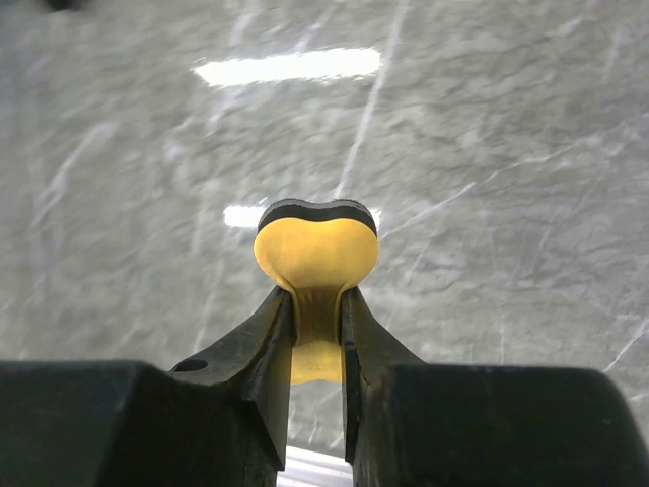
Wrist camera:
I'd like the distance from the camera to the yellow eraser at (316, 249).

12.1 cm

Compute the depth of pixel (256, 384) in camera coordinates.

4.1 cm

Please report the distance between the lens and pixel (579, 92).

23.2 cm

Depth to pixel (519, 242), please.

27.2 cm

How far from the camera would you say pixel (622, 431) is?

3.3 cm

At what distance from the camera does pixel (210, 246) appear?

34.6 cm

